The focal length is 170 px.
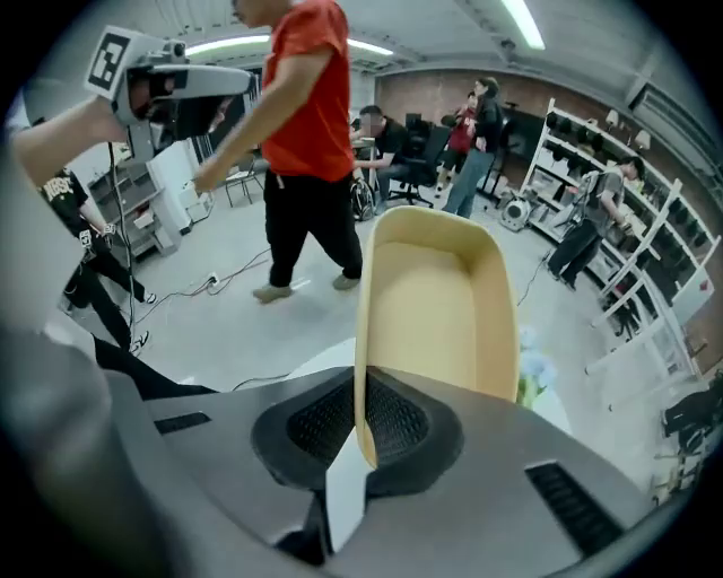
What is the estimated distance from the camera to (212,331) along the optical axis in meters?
0.995

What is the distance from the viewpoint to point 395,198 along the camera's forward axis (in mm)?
2157

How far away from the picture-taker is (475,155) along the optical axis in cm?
121.2

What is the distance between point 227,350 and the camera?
3.021 ft

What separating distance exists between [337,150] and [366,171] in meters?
1.869

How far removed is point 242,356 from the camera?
2.982 ft

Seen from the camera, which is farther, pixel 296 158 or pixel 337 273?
pixel 337 273

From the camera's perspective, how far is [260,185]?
9.327ft

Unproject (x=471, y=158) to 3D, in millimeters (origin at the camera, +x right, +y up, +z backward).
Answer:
(1056, 1232, -1257)

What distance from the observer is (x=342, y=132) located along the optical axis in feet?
1.447

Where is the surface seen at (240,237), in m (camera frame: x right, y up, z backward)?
(-1.422, 0.559, -1.700)

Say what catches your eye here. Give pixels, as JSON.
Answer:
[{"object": "container", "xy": [435, 305]}]

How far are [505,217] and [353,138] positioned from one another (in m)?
2.298

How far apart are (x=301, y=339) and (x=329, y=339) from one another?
0.180 meters

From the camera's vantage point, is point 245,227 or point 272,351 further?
point 245,227

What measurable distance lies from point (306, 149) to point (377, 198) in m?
1.698

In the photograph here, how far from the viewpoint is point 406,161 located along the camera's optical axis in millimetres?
1553

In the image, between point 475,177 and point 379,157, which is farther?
point 379,157
